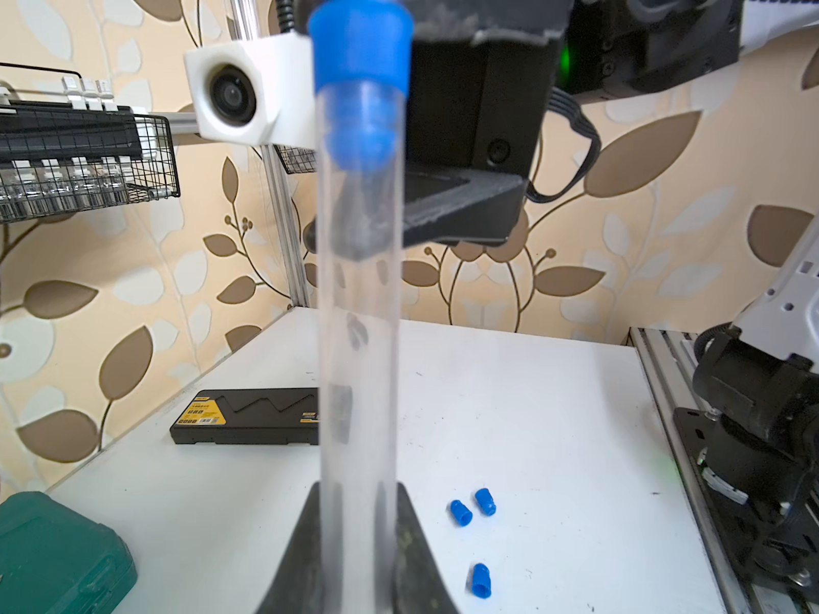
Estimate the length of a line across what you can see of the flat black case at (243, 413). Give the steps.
True span ≈ 8.5 cm
Edge pixels: (243, 389), (243, 444)
Span in the image = 444 - 389 = 55 px
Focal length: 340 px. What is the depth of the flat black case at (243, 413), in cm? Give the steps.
Distance from the camera = focal length * true span / span in the image = 340 * 8.5 / 55 = 52.5 cm
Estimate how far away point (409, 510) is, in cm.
7.1
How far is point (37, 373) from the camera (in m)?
0.46
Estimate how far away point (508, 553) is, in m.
0.32
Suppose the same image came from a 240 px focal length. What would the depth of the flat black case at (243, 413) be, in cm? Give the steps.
Distance from the camera = focal length * true span / span in the image = 240 * 8.5 / 55 = 37.1 cm
